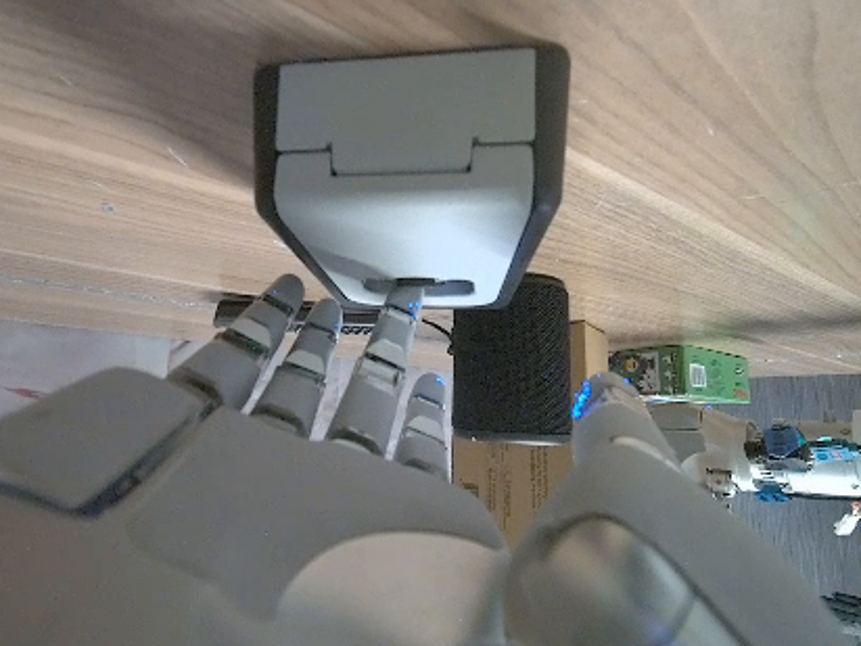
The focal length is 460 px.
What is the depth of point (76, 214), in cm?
24.1
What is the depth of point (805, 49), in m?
0.12
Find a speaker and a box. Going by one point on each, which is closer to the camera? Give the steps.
Speaker: at (510, 339), depth ≈ 30.1 cm
Box: at (673, 371), depth ≈ 53.6 cm
Compare the depths: 30.1 < 53.6
Closer: speaker
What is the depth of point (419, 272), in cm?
17.3
